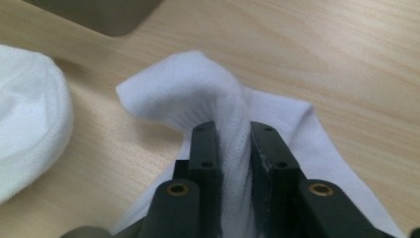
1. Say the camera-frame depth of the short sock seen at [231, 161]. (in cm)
8.9 centimeters
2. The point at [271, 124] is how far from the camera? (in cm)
10.3 centimeters
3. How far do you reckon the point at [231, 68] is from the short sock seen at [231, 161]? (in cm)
6.4 centimeters
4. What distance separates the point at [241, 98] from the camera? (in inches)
4.1 inches
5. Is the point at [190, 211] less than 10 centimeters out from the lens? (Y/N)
Y
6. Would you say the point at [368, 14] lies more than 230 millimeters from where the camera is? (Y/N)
N
